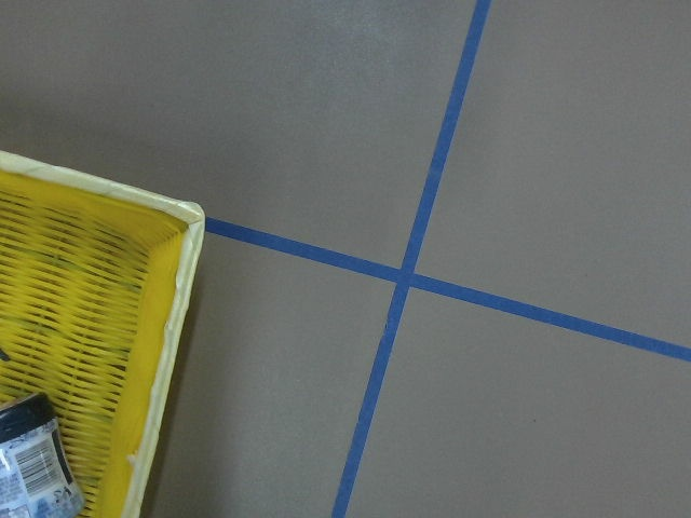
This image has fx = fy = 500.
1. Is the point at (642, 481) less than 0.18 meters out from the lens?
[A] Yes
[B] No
[B] No
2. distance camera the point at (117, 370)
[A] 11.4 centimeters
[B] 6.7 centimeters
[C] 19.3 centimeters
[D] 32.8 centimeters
[D] 32.8 centimeters
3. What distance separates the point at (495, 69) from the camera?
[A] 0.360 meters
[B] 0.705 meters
[A] 0.360 meters
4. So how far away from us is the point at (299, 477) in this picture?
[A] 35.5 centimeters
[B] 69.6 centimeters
[A] 35.5 centimeters
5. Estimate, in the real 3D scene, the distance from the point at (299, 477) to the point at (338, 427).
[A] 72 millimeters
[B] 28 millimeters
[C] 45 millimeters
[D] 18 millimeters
[C] 45 millimeters
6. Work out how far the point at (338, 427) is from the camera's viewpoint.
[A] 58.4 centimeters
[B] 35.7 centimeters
[B] 35.7 centimeters
